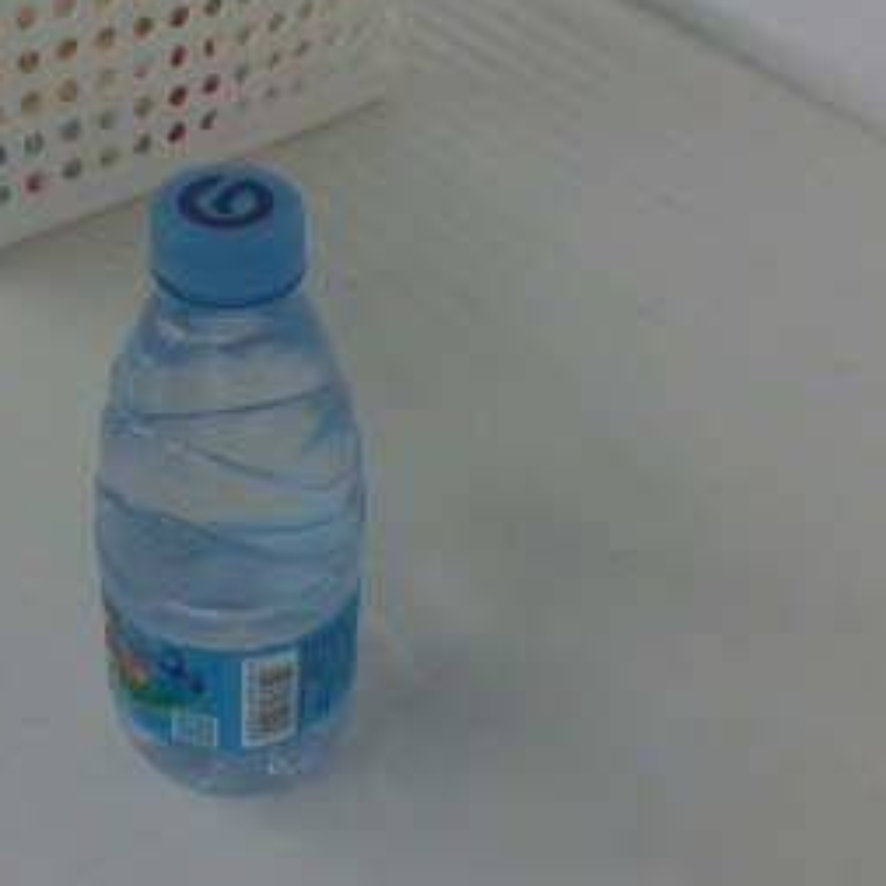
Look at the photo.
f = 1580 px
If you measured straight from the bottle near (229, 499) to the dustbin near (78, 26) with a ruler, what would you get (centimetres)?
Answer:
They're about 27.5 cm apart.
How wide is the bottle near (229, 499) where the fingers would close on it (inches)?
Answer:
I'd say 2.4 in.
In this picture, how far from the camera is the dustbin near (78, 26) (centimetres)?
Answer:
54.7 cm or so.
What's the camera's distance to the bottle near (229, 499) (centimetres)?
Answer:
33.4 cm from the camera.
